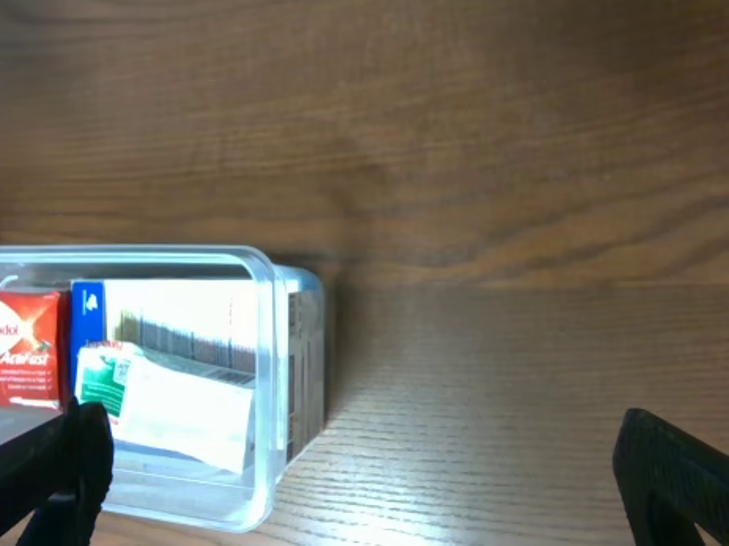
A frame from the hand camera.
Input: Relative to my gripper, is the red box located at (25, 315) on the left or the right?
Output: Left
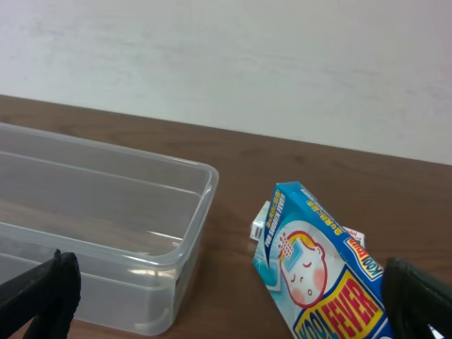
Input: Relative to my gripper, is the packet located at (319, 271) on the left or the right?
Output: Right
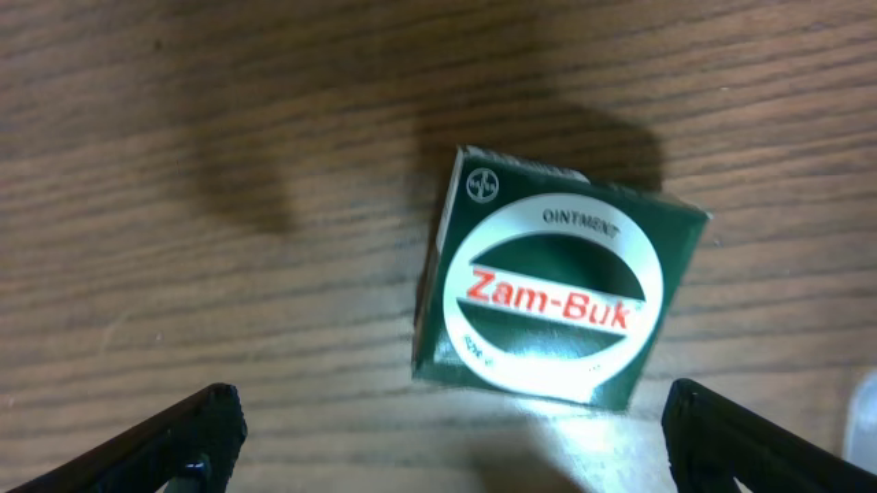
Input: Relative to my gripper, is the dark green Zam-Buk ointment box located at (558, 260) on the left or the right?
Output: Right
